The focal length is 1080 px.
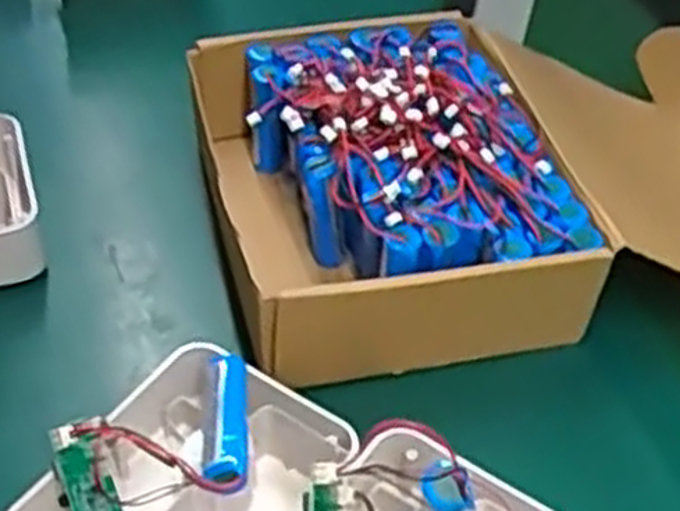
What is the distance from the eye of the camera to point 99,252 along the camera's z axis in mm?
589

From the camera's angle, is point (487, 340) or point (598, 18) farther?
point (598, 18)

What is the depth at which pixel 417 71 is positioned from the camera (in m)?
0.578

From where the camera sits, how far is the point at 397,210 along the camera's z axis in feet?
1.697

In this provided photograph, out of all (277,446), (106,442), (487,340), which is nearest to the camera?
(106,442)

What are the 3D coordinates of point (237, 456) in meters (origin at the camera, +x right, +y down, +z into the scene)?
(-0.041, 0.080, 0.433)

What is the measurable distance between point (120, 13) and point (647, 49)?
37.3 centimetres

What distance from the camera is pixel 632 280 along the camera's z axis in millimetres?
575

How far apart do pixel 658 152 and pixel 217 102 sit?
0.906ft

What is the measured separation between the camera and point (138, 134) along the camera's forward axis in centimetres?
67.0

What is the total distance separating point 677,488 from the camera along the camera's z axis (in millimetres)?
511

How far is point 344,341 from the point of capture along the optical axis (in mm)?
509

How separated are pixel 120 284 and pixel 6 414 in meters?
0.094

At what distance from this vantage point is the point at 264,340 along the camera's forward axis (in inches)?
19.65

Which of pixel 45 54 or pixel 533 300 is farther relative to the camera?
pixel 45 54

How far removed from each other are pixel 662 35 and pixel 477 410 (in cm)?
31.5

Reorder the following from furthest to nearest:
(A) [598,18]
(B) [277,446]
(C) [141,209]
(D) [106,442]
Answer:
(A) [598,18] > (C) [141,209] > (B) [277,446] > (D) [106,442]

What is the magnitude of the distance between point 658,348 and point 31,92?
429 millimetres

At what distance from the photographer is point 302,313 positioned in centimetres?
48.6

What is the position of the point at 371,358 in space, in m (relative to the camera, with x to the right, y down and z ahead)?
(0.016, 0.050, 0.522)

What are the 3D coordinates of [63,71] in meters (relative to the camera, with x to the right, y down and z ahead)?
(-0.189, -0.126, 0.735)

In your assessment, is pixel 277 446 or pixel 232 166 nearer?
pixel 277 446

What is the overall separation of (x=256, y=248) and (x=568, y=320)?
184mm
